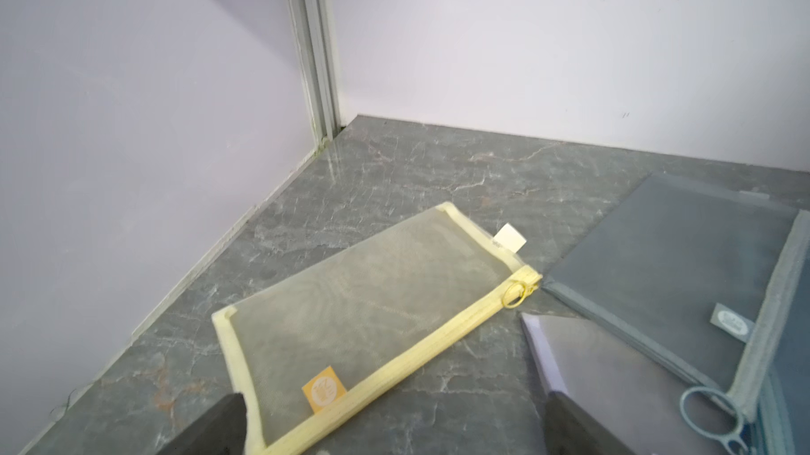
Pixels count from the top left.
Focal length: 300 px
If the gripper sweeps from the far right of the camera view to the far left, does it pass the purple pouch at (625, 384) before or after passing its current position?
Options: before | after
before
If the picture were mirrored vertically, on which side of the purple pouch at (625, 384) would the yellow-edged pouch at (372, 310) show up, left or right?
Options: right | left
left
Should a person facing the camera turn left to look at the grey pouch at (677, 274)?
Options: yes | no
yes
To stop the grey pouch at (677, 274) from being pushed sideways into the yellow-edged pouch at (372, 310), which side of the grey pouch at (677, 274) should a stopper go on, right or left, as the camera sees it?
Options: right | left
left
